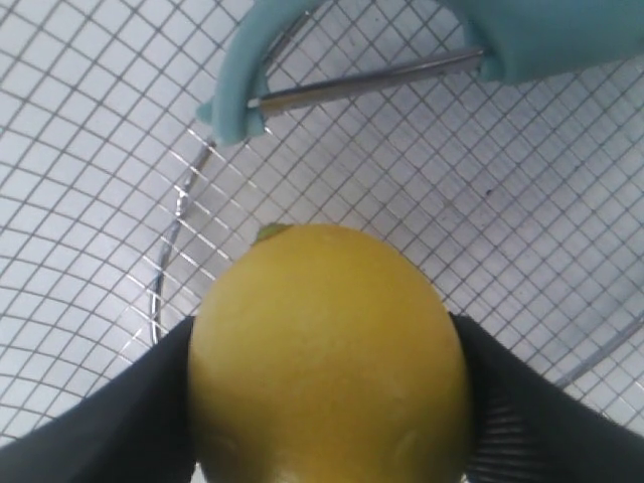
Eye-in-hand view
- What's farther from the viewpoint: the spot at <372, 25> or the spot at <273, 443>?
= spot at <372, 25>
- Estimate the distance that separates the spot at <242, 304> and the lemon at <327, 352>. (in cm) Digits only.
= 1.8
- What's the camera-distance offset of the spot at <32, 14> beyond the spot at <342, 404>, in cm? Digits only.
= 4.9
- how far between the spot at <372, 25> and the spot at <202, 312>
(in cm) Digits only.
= 7.6
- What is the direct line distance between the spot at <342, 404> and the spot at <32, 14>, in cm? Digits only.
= 12.1
